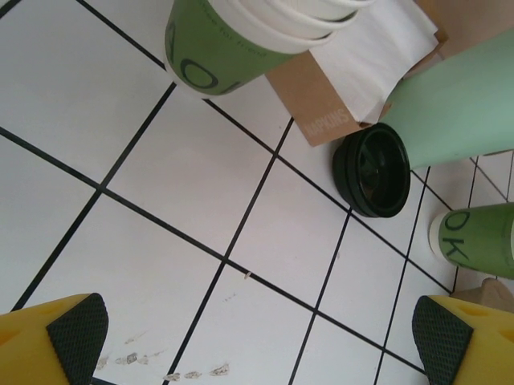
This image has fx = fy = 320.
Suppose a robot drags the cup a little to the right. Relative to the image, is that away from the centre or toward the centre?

away from the centre

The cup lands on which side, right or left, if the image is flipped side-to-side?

left

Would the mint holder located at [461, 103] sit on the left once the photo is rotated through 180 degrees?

yes

